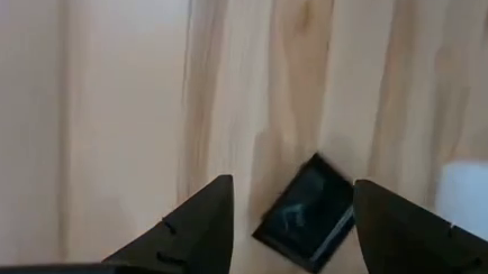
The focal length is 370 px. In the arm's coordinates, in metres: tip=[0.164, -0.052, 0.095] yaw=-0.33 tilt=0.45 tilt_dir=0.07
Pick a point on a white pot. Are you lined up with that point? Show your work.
White pot: pixel (477, 204)
Spot straight below the gripper: (210, 135)
Error right in the picture ≈ 0.176 m
Error up in the picture ≈ -0.057 m
Picture right, in the arm's axes = (cos(yaw), sin(yaw)) = (cos(-0.33), sin(-0.33)) = (0.946, -0.324)
Picture up, in the arm's axes = (-sin(yaw), cos(yaw)) = (0.324, 0.946)
Move = error right · picture right + error up · picture up = 0.176 · (0.946, -0.324) + (-0.057) · (0.324, 0.946) = (0.148, -0.111) m
New position = tip + move = (0.164, -0.052) + (0.148, -0.111) = (0.312, -0.163) m
Length of the move = √(0.148² + (-0.111)²) = 0.185 m
Lined up (within 0.02 m)? 0.185 ≥ 0.02, so no
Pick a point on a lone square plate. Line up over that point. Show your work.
Lone square plate: pixel (305, 213)
Spot straight below the gripper: (210, 135)
Error right in the picture ≈ 0.059 m
Error up in the picture ≈ -0.055 m
Picture right, in the arm's axes = (cos(yaw), sin(yaw)) = (cos(-0.33), sin(-0.33)) = (0.946, -0.324)
Picture up, in the arm's axes = (-sin(yaw), cos(yaw)) = (0.324, 0.946)
Move = error right · picture right + error up · picture up = 0.059 · (0.946, -0.324) + (-0.055) · (0.324, 0.946) = (0.038, -0.071) m
New position = tip + move = (0.164, -0.052) + (0.038, -0.071) = (0.202, -0.123) m
Length of the move = √(0.038² + (-0.071)²) = 0.081 m
Lined up already (within 0.02 m)? 0.081 ≥ 0.02, so no
